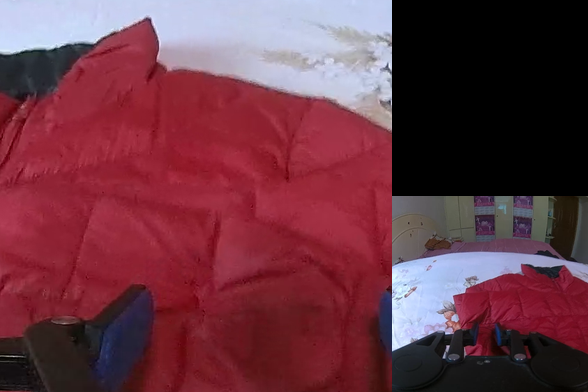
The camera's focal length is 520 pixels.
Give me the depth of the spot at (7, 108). 31.7 centimeters
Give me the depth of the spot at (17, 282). 21.0 centimeters
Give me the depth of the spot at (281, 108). 29.2 centimeters
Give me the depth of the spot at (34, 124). 29.7 centimeters
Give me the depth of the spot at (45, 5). 47.6 centimeters
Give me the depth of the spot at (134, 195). 24.3 centimeters
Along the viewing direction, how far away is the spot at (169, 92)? 30.3 centimeters
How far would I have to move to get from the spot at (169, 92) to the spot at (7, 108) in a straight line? 10.8 centimeters
